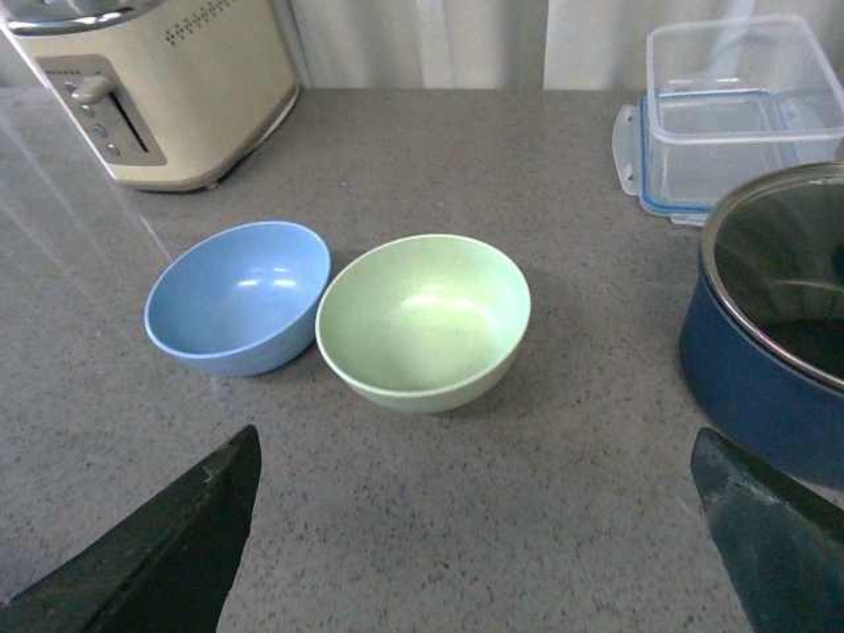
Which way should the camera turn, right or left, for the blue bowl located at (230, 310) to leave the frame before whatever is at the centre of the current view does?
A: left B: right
B
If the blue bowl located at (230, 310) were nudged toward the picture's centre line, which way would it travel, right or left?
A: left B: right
B
